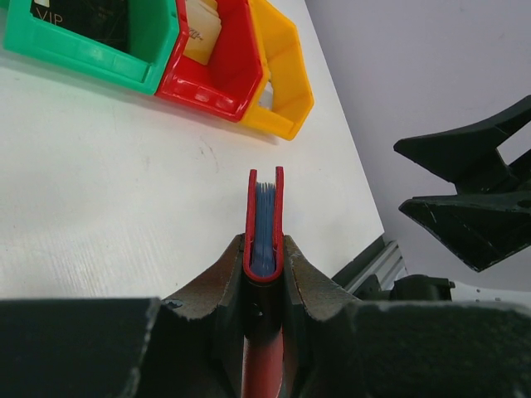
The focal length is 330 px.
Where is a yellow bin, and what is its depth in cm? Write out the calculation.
Pixel: (277, 36)
Edge pixels: (275, 134), (283, 16)
Apparent size = √((283 - 275)² + (134 - 16)²) = 118 px
True size ≈ 18.3 cm
Depth = focal length · true size / apparent size = 330 · 18.3 / 118 = 51.2 cm
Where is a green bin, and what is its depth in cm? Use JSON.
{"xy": [137, 70], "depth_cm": 29.8}
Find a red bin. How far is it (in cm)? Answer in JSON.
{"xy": [221, 93], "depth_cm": 37.5}
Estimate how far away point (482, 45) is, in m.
0.662
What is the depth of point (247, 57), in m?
0.399
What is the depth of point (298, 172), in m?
0.551
